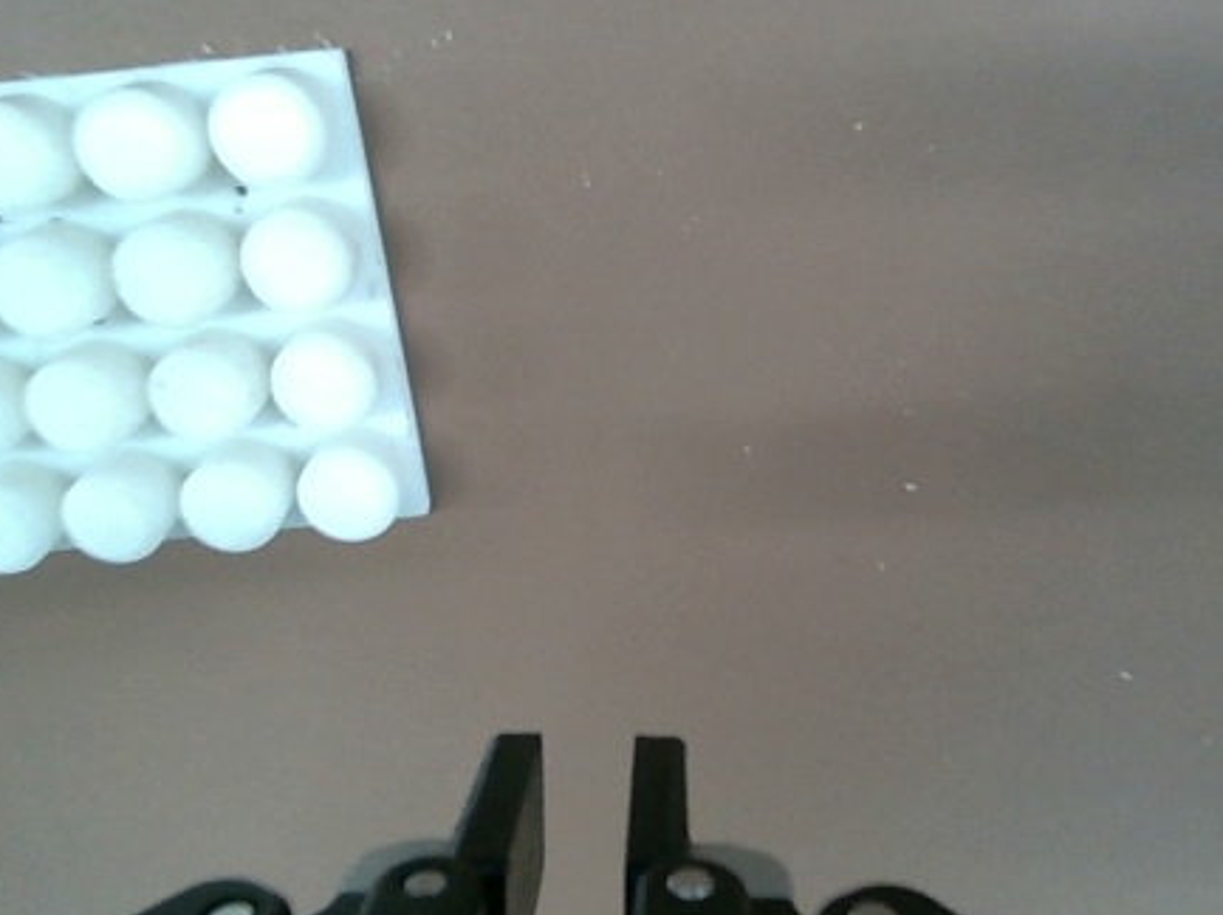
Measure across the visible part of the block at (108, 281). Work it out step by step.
Actual size ≈ 12.7 cm
Opposite edges: (87, 75), (137, 561)
Size in the image = √((137 - 87)² + (561 - 75)²) = 489 px
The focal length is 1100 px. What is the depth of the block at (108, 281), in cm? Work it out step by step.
Distance from the camera = focal length × actual size / size in the image = 1100 × 12.7 / 489 = 28.6 cm
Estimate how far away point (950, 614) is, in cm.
33.3
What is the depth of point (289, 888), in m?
0.37
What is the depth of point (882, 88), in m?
0.28
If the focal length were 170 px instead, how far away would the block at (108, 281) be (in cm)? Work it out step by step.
Distance from the camera = focal length × actual size / size in the image = 170 × 12.7 / 489 = 4.4 cm
